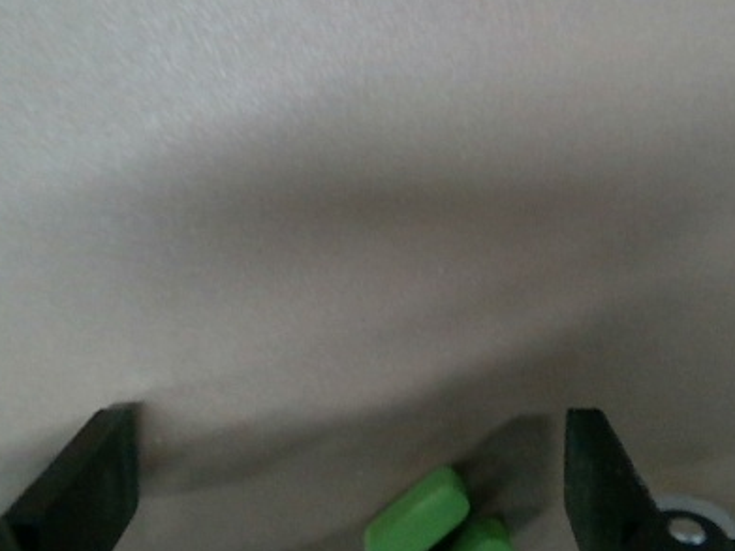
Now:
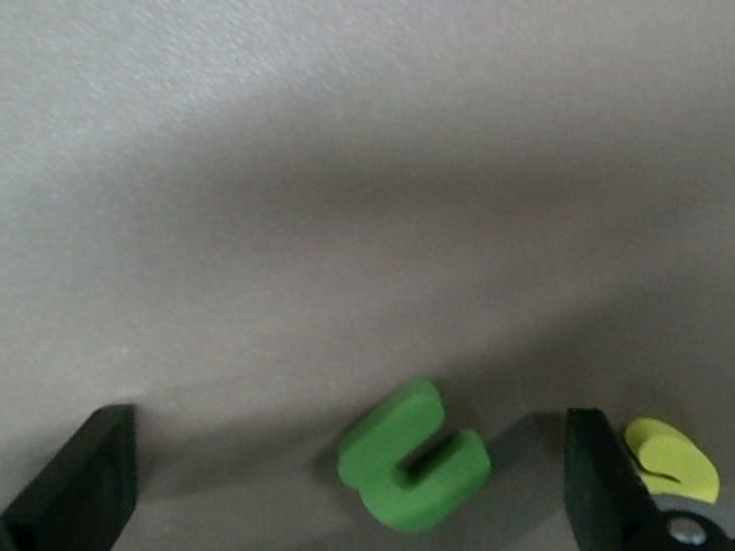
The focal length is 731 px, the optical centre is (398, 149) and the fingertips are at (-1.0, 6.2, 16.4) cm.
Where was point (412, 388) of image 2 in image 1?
[437, 478]
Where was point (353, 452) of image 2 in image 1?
[381, 542]
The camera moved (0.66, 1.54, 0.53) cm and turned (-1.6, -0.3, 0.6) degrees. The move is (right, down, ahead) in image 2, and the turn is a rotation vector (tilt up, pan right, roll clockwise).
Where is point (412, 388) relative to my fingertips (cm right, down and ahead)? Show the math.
Match in image 1: (437, 478)
Lens distortion: small
Without the rotation = (437, 478) rotated by (1.6, 0.3, -0.6) degrees = (444, 453)
Parallax in y = 453 − 388 = 65 px
Pixels from centre = 453 − 149 = 304 px
Depth = (focal length × move down − pixels from centre × move ahead) / parallax = (731 × 1.54 − 304 × 0.53) / 65 = (1125.74 − 161.12) / 65 = 964.62 / 65 = 14.8 cm
Right of the camera = (x − centre x) × depth / focal length = (412 − 398) × 14.8 / 731 = 0.3 cm
Down from the camera = (y − centre y) × depth / focal length = (388 − 149) × 14.8 / 731 = 4.8 cm
From the fingertips = (right, down, depth) − fingertips = (0.3, 4.8, 14.8) − (-1.0, 6.2, 16.4) = (1.3, -1.4, -1.6) cm
Between the fingers? maybe
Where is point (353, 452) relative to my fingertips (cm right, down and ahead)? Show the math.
Match in image 1: (381, 542)
Lens distortion: small
Without the rotation = (381, 542) rotated by (1.6, 0.3, -0.6) degrees = (389, 516)
Parallax in y = 516 − 452 = 64 px
Pixels from centre = 516 − 149 = 367 px
Depth = (focal length × move down − pixels from centre × move ahead) / parallax = (731 × 1.54 − 367 × 0.53) / 64 = (1125.74 − 194.51) / 64 = 931.23 / 64 = 14.6 cm
Right of the camera = (x − centre x) × depth / focal length = (353 − 398) × 14.6 / 731 = -0.9 cm
Down from the camera = (y − centre y) × depth / focal length = (452 − 149) × 14.6 / 731 = 6.1 cm
From the fingertips = (right, down, depth) − fingertips = (-0.9, 6.1, 14.6) − (-1.0, 6.2, 16.4) = (0.1, -0.1, -1.8) cm
Between the fingers? yes
